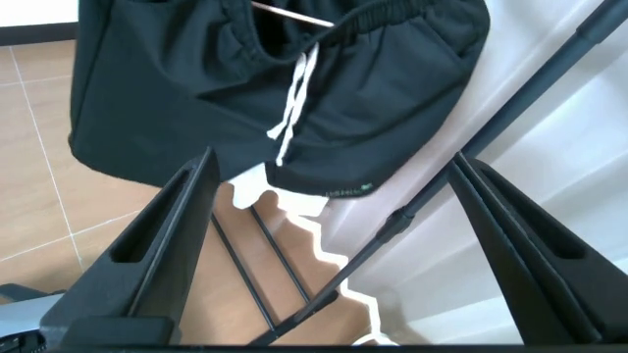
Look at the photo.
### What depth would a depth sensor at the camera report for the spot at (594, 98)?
In this image, the depth of the spot at (594, 98) is roughly 46.2 cm.

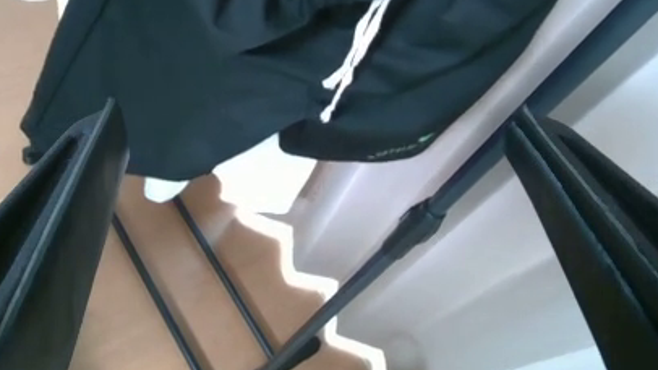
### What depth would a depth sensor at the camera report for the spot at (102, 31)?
In this image, the depth of the spot at (102, 31) is roughly 49.7 cm.

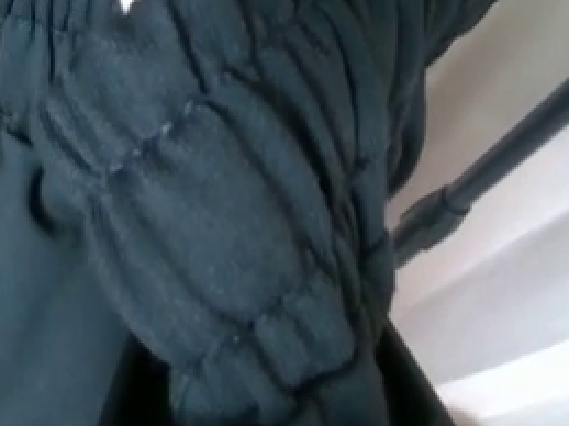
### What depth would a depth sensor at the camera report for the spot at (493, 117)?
In this image, the depth of the spot at (493, 117) is roughly 77.8 cm.

